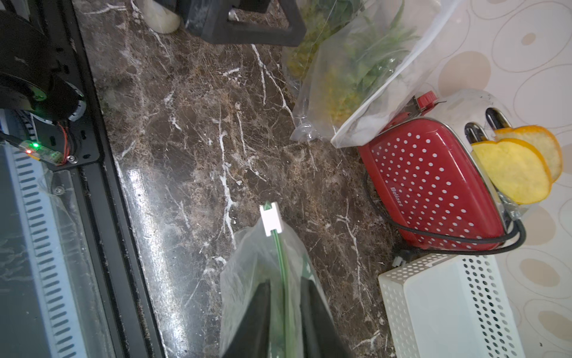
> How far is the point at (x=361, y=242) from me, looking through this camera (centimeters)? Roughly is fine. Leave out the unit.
45
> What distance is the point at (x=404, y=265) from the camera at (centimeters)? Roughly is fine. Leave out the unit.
44
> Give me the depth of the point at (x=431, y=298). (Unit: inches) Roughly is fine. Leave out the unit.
18
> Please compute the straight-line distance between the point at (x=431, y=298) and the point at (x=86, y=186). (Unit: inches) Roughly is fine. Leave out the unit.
29
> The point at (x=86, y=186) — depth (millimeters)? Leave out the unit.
331
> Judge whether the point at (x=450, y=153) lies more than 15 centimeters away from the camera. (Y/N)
Y
